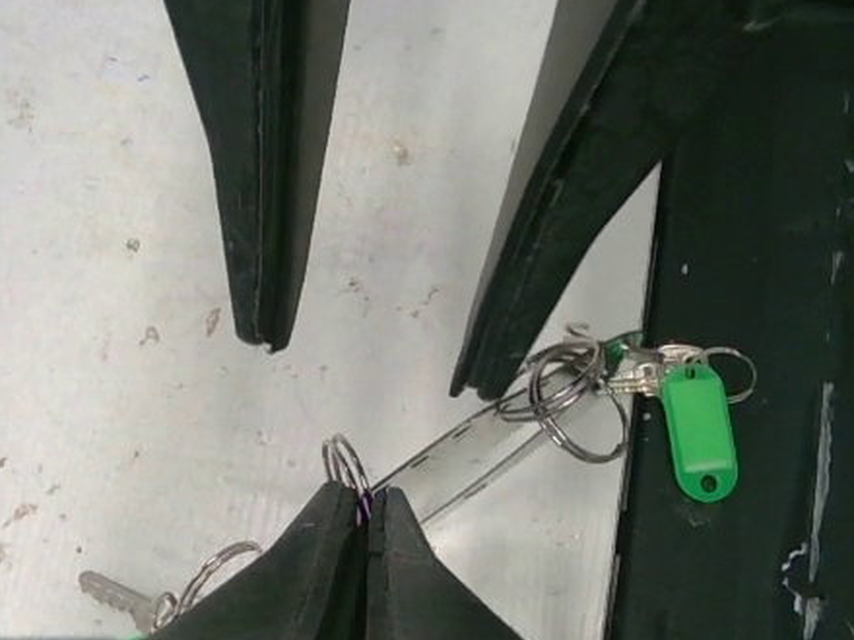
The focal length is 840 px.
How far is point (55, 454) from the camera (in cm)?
30.7
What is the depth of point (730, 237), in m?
0.311
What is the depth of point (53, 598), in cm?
29.6
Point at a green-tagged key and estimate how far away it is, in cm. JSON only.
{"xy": [693, 386], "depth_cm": 29.6}
